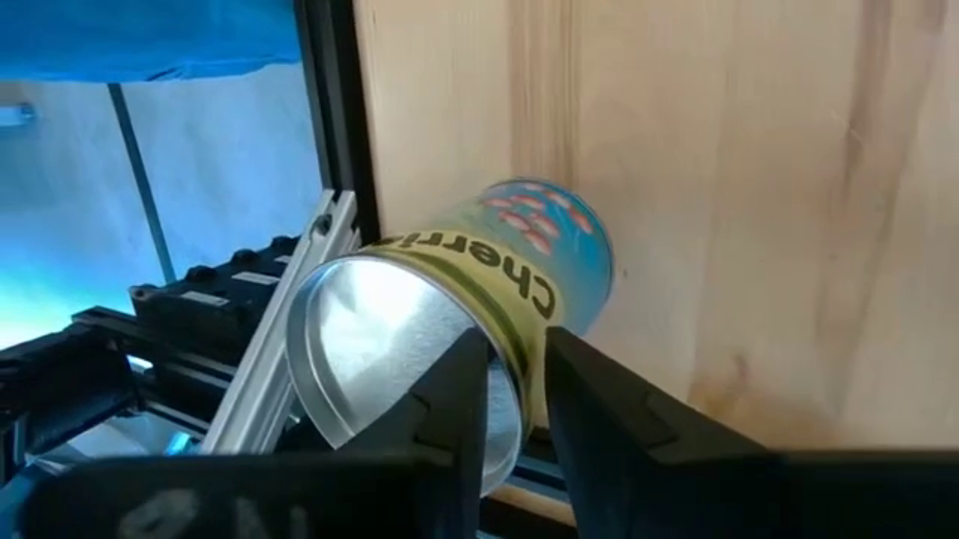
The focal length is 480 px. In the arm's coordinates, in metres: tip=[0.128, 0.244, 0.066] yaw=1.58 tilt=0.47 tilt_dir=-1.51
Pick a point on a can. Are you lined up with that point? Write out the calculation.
Can: at (501, 270)
Where the gripper would land: (523, 348)
Offset right in the picture ≈ -0.010 m
Offset up in the picture ≈ 0.013 m
Picture right, in the arm's axes = (cos(yaw), sin(yaw)) = (cos(1.58), sin(1.58)) = (-0.009, 1.000)
Picture up, in the arm's axes = (-sin(yaw), cos(yaw)) = (-1.000, -0.009)
Move = offset right × picture right + offset up × picture up = -0.010 × (-0.009, 1.000) + 0.013 × (-1.000, -0.009) = (-0.013, -0.010) m
Goal = tip + move = (0.128, 0.244) + (-0.013, -0.010) = (0.115, 0.234) m
Distance to move = √((-0.013)² + (-0.010)²) = 0.016 m
Lined up (within 0.02 m)? 0.016 < 0.02, so yes
